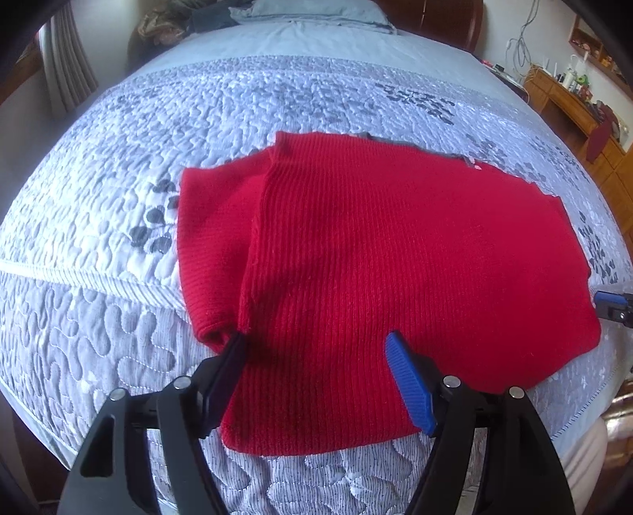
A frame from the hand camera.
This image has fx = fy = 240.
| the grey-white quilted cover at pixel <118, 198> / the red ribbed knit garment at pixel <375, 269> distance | 25.4 cm |
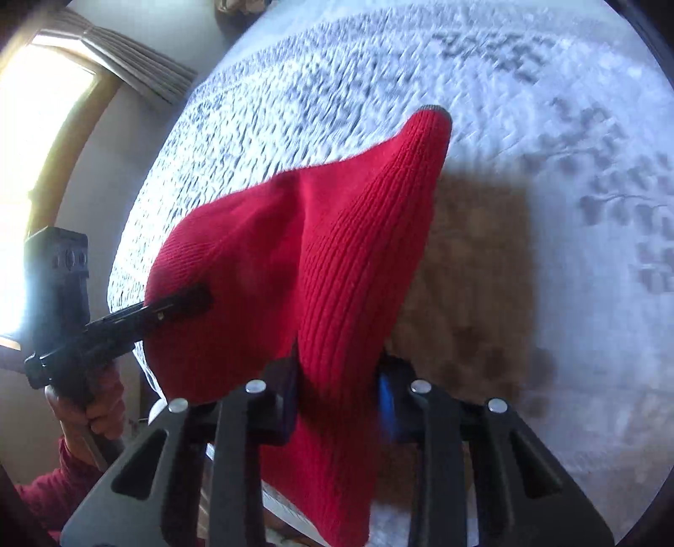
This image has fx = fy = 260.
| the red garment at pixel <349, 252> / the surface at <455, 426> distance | 7.4 cm |
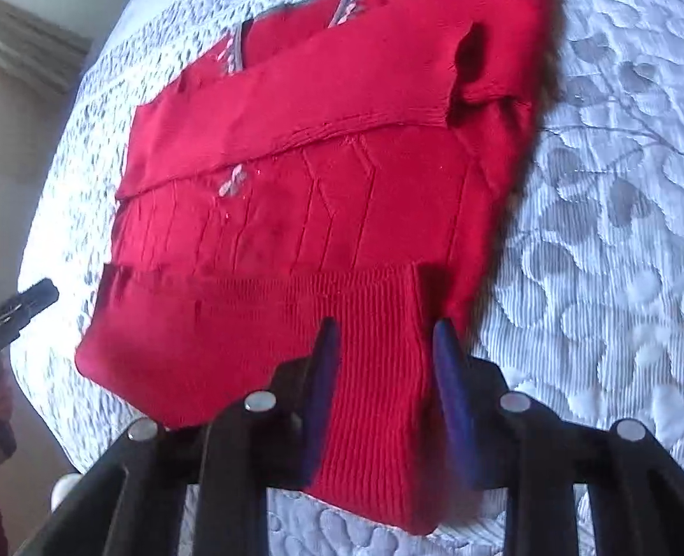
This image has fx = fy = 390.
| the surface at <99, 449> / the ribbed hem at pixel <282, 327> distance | 32.5 cm |
